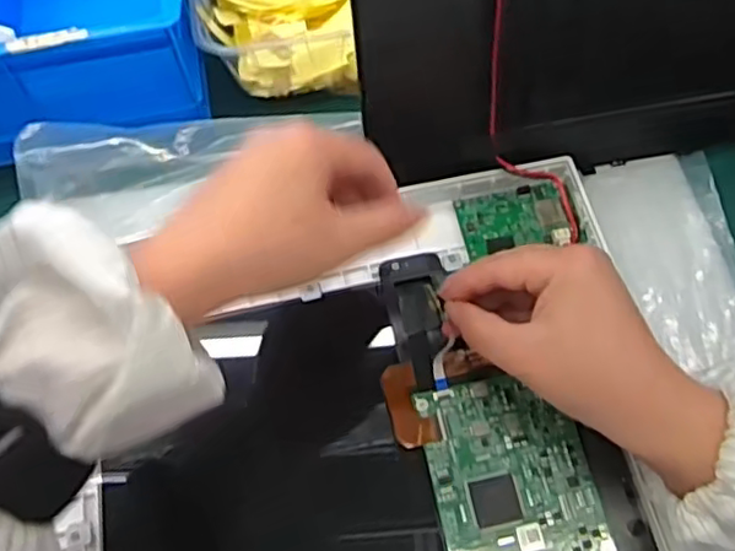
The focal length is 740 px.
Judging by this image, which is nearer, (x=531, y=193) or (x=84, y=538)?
(x=84, y=538)

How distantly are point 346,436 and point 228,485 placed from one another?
71 millimetres

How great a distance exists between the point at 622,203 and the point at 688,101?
0.066 m

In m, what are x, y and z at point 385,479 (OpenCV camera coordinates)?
(0.011, 0.118, 0.431)

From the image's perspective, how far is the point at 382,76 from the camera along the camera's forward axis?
0.337 metres

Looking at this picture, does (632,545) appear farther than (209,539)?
No

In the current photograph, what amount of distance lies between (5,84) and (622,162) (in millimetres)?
338

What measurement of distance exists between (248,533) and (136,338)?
0.228 m

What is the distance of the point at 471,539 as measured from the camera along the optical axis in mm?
315

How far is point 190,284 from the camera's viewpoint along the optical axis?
0.801 ft

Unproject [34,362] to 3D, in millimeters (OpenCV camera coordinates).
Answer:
(-98, 26, 226)

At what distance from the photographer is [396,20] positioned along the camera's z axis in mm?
317

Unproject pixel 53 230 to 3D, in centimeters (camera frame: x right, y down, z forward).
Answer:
(-9.3, -1.4, 22.6)

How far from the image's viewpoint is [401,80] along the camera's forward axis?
0.338m

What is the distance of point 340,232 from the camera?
0.929 ft

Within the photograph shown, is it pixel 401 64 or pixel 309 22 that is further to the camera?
pixel 309 22

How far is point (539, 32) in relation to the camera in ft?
1.140

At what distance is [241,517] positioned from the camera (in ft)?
1.349

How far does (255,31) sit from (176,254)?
244 mm

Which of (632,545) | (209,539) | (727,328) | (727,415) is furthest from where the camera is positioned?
(209,539)

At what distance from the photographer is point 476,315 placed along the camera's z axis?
32.3 cm

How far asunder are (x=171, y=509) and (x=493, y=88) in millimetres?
275

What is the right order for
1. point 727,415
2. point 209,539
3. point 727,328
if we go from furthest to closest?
point 209,539 > point 727,328 > point 727,415
